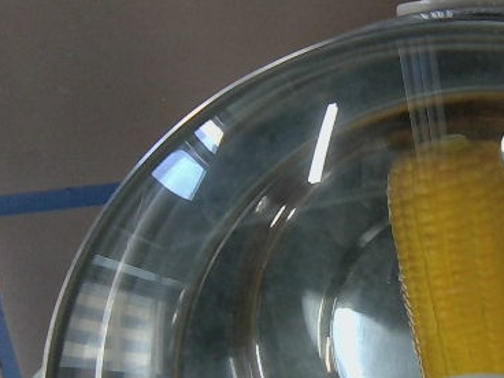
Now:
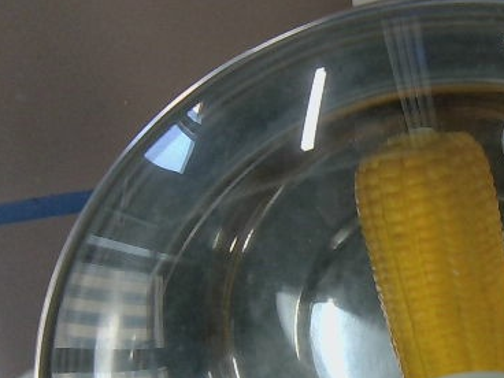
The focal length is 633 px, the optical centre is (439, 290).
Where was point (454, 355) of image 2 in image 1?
[475, 354]
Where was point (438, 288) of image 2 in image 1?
[464, 288]
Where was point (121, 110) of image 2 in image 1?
[159, 106]
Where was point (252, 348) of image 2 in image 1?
[276, 344]
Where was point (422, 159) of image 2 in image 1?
[456, 163]
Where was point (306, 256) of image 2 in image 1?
[332, 255]
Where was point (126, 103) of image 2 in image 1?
[165, 100]
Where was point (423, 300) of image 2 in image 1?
[449, 299]
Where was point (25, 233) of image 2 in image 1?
[57, 221]
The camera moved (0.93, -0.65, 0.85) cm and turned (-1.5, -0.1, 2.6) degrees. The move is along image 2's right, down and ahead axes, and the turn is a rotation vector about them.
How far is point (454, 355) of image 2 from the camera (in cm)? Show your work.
Same point in image 1: (475, 354)
Lens distortion: small
Corrected for the turn = (475, 354) rotated by (1.5, 0.1, -2.6) degrees = (479, 336)
Shift in x = 479 - 454 = 25 px
Pixels from centre = 479 - 439 = 40 px
Depth = (focal length * move right - pixels from centre * move ahead) / shift = (633 * 0.93 - 40 * 0.85) / 25 = (588.69 - 34) / 25 = 554.69 / 25 = 22.2 cm
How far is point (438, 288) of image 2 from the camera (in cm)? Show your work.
Same point in image 1: (464, 288)
Lens distortion: small
Corrected for the turn = (464, 288) rotated by (1.5, 0.1, -2.6) degrees = (465, 270)
Shift in x = 465 - 438 = 27 px
Pixels from centre = 465 - 439 = 26 px
Depth = (focal length * move right - pixels from centre * move ahead) / shift = (633 * 0.93 - 26 * 0.85) / 27 = (588.69 - 22.1) / 27 = 566.59 / 27 = 21.0 cm
